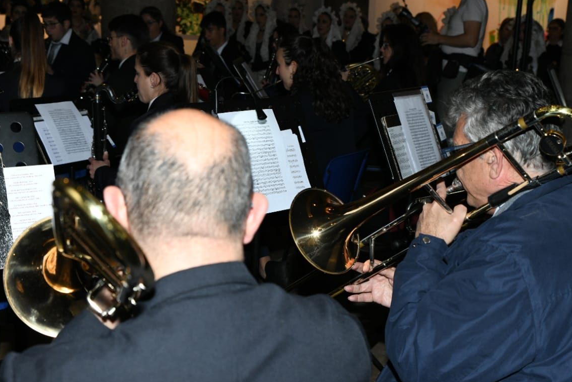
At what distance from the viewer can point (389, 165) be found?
3021 millimetres

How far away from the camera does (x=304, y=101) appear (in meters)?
3.86

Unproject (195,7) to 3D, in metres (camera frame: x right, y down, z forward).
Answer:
(-1.49, -3.04, 11.53)

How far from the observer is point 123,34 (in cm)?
495

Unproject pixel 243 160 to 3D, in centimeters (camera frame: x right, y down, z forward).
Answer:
(-7, -5, 113)

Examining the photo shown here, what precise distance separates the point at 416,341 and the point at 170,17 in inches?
237

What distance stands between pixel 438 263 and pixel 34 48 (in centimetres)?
329

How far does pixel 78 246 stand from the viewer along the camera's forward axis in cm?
117

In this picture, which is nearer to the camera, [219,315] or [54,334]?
[219,315]

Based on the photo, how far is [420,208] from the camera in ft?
7.04

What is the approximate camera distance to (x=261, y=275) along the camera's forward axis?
3.92m

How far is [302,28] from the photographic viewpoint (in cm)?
1018

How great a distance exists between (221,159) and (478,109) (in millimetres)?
999

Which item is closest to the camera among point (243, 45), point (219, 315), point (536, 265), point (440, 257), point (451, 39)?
point (219, 315)

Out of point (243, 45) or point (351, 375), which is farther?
point (243, 45)

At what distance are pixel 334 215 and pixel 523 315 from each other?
30.5 inches

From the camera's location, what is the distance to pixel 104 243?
1080mm

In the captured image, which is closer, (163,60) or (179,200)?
(179,200)

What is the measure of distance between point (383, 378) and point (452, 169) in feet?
1.98

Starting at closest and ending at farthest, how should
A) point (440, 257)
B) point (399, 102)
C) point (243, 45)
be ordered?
point (440, 257) → point (399, 102) → point (243, 45)

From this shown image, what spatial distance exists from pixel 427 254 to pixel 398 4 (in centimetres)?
830

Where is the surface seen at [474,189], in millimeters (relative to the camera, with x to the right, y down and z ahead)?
(504, -5, 1855)

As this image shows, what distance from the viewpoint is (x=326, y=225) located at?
2128 mm
